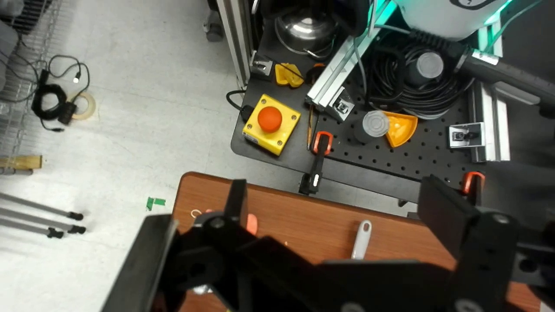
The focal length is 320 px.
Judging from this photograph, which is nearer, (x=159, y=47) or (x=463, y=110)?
(x=463, y=110)

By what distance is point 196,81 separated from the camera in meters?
1.327

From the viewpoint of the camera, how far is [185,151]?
50.94 inches

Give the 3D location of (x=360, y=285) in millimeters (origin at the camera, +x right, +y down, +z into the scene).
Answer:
(22, 34, 83)

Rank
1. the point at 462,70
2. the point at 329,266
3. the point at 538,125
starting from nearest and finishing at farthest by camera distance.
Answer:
the point at 329,266
the point at 462,70
the point at 538,125

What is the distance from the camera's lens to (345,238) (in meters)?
0.513

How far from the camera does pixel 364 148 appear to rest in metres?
0.562

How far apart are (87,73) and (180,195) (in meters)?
1.112

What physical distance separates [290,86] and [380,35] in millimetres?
178

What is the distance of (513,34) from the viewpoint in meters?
0.568

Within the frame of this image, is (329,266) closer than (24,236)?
Yes

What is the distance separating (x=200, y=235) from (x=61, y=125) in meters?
1.487

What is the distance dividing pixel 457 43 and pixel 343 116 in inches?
8.37

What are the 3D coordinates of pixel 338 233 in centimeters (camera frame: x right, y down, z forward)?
(10.1, 12.6, 51.4)

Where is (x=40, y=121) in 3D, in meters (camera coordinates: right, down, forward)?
(-0.980, -0.144, 1.320)

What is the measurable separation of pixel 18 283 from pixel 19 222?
0.312 metres

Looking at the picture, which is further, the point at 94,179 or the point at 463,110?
the point at 94,179

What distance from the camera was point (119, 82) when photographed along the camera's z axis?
133.3 centimetres

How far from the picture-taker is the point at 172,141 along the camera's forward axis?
129.9 centimetres

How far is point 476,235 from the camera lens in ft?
0.332

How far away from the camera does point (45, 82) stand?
1313 mm

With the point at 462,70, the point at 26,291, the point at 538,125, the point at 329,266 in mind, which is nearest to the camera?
the point at 329,266

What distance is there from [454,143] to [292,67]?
12.40 inches
